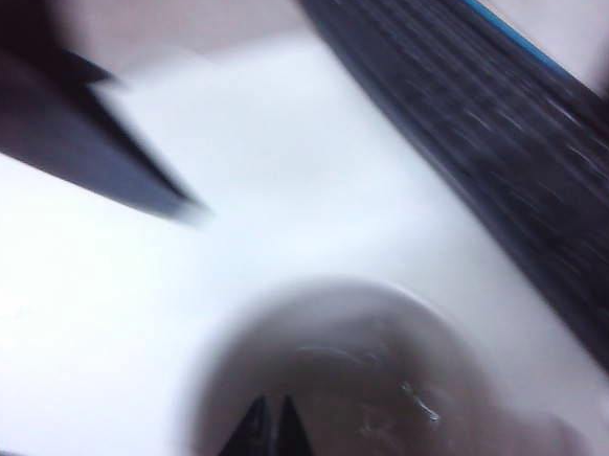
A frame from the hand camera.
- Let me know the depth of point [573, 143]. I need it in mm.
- 311 millimeters.
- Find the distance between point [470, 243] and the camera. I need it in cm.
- 29.9 centimeters.
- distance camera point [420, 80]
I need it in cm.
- 35.7 centimeters.
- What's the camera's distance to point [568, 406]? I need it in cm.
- 24.0 centimeters.
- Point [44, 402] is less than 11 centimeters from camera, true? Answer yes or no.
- No.
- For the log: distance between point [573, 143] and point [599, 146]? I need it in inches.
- 0.6 inches.
